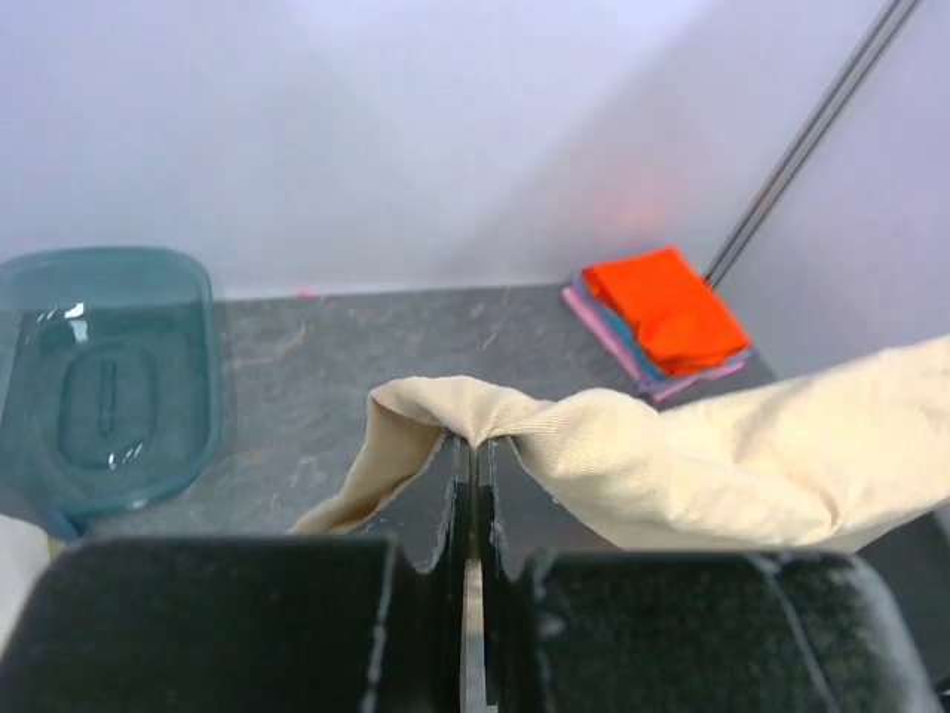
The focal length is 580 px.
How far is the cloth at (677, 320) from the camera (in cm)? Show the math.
Real span ≈ 22.5 cm
Opposite edges: (624, 260), (716, 365)
Apparent span = √((716 - 624)² + (365 - 260)²) = 140 px
Depth = focal length × real span / apparent span = 580 × 22.5 / 140 = 93.2 cm
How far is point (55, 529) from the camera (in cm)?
48.9
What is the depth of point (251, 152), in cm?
68.9
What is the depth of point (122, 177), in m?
0.665
